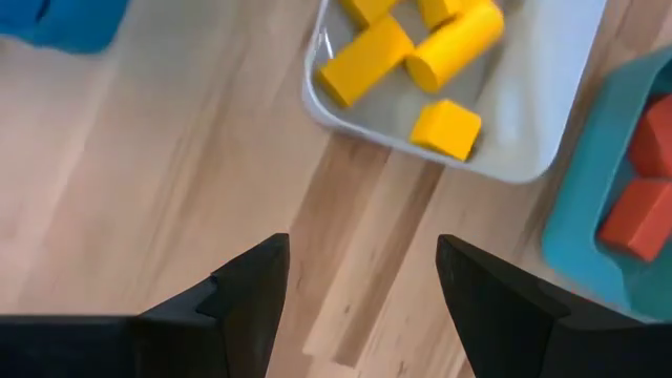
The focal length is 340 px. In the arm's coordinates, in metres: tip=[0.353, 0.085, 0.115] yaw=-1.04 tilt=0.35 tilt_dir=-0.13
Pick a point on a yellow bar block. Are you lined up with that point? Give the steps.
Yellow bar block: pixel (454, 46)
Where the gripper would land: (313, 205)
Gap right in the image ≈ 0.085 m
Gap up in the image ≈ 0.102 m
Image right, in the arm's axes = (cos(yaw), sin(yaw)) = (cos(-1.04), sin(-1.04)) = (0.506, -0.862)
Image up, in the arm's axes = (-sin(yaw), cos(yaw)) = (0.862, 0.506)
Move = gap right × image right + gap up × image up = 0.085 × (0.506, -0.862) + 0.102 × (0.862, 0.506) = (0.131, -0.022) m
Target = tip + move = (0.353, 0.085) + (0.131, -0.022) = (0.484, 0.063) m
Distance to move = √(0.131² + (-0.022)²) = 0.133 m
Lined up (within 0.02 m)? 0.133 ≥ 0.02, so no
